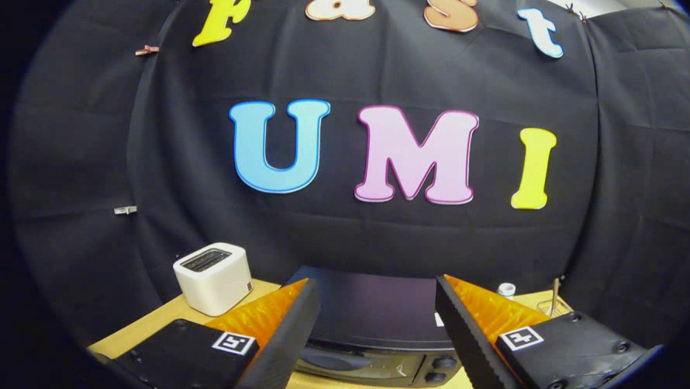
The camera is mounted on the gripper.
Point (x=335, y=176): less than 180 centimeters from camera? Yep.
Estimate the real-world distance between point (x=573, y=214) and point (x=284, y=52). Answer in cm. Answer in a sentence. The Euclidean distance from point (x=573, y=214) to point (x=284, y=52) measures 131.4 centimeters.
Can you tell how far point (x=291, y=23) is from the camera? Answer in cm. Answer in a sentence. From the lens, point (x=291, y=23) is about 70.1 centimeters away.
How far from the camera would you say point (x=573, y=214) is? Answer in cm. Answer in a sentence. The range from the camera to point (x=573, y=214) is 71.5 centimeters.
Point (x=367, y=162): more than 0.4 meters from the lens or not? Yep.
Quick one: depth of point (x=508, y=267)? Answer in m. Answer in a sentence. Point (x=508, y=267) has a depth from the camera of 0.784 meters.
